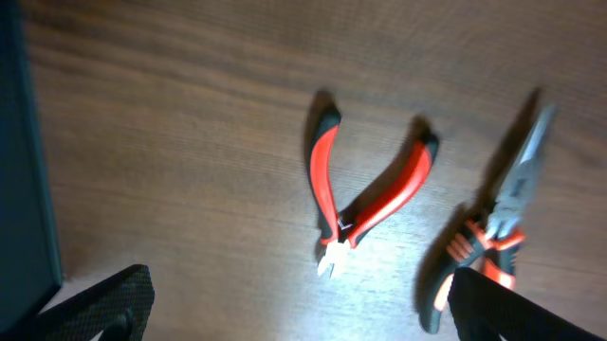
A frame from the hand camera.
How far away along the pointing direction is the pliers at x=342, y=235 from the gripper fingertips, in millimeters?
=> 81 mm ahead.
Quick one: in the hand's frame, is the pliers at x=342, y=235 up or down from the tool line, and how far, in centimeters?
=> It's 4.2 cm down.
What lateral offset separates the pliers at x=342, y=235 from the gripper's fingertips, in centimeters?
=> Maybe 2.5 cm to the right.
